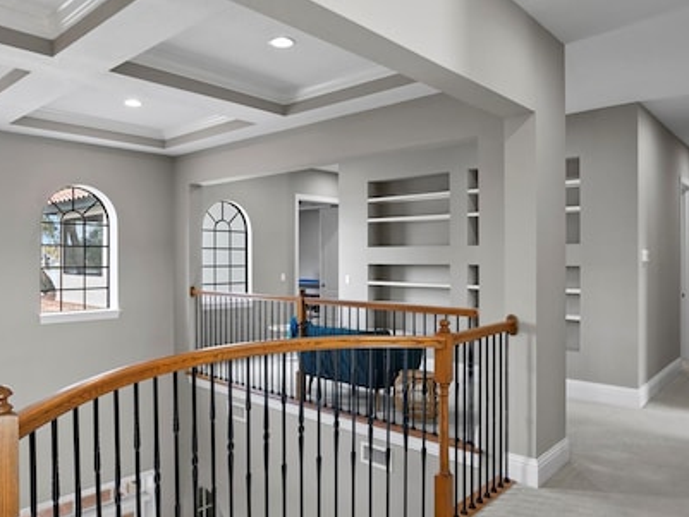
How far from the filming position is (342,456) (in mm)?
4776

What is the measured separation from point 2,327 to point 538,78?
5103 mm

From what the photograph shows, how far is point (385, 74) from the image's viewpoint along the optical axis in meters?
4.13

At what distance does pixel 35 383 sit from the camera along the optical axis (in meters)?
5.49

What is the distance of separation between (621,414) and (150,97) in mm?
4693

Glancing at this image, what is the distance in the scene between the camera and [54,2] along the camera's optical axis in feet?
9.87

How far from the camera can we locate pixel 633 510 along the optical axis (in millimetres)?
2988

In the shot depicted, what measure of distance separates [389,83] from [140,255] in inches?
145

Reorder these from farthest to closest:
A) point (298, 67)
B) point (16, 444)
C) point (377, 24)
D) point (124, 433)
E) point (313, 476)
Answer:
point (124, 433) → point (313, 476) → point (298, 67) → point (377, 24) → point (16, 444)

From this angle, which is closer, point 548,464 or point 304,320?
point 548,464

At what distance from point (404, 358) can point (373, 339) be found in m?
1.61

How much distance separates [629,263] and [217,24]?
3.94m

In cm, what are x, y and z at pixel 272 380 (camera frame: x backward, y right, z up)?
(-580, -75, -126)

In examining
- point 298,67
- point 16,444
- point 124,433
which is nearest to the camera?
point 16,444

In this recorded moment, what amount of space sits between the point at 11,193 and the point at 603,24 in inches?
205

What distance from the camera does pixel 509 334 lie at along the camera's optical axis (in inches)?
131

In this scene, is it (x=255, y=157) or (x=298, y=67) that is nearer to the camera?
(x=298, y=67)

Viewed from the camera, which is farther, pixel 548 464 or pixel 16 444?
pixel 548 464

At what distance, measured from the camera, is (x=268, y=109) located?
4707 mm

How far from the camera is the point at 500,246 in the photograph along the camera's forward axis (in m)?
4.19

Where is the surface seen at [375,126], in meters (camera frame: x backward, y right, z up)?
(-4.71, 0.25, 1.11)

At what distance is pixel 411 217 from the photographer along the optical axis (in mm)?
6494

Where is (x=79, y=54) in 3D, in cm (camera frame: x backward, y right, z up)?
(-326, -157, 122)
